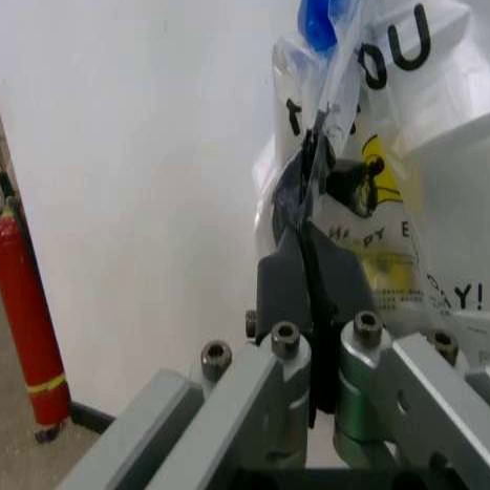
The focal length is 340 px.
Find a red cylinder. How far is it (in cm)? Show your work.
Position in the image: (27, 311)
Edge pixels: (9, 323), (48, 314)
Size in pixels = √((48 - 9)² + (323 - 314)²) = 40 px
Actual size ≈ 10.0 cm
Depth = focal length · actual size / size in pixels = 340 · 10.0 / 40 = 85.0 cm
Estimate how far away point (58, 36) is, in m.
0.616
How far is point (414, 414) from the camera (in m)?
0.071
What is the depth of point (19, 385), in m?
1.082
